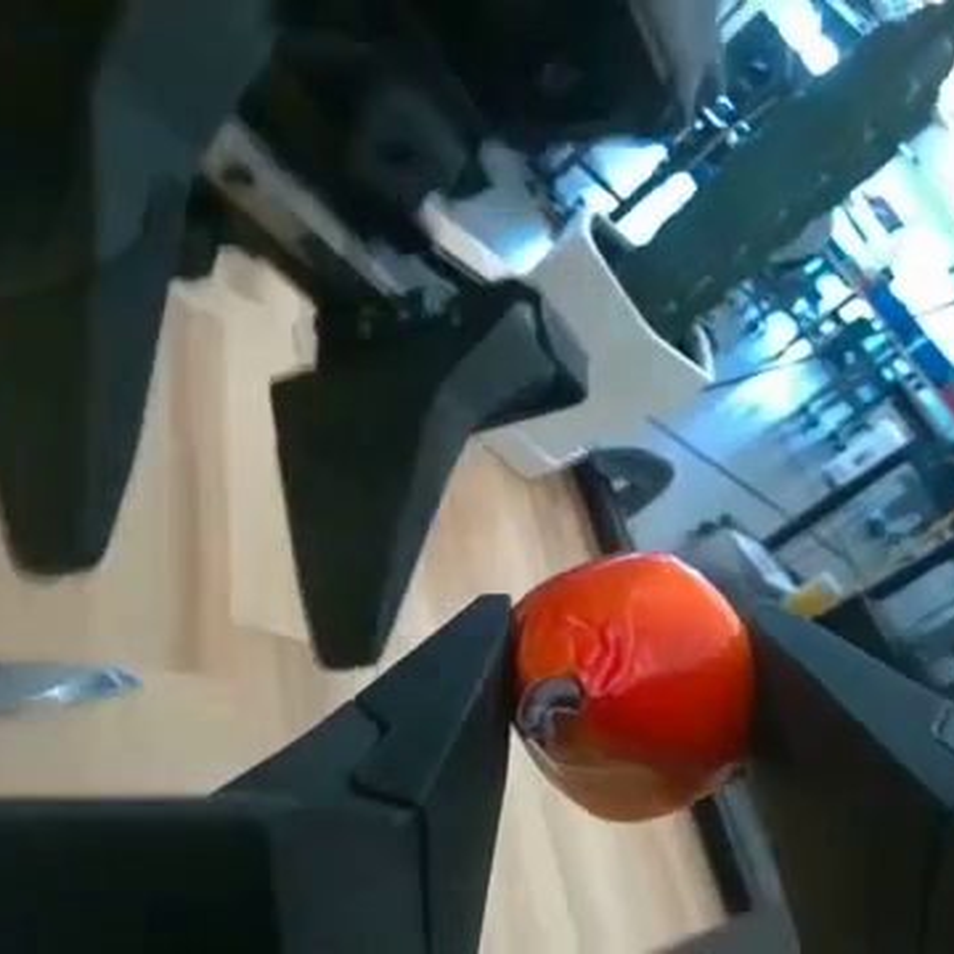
In reality, the small orange-red fruit at (634,679) is 2.6 cm wide.
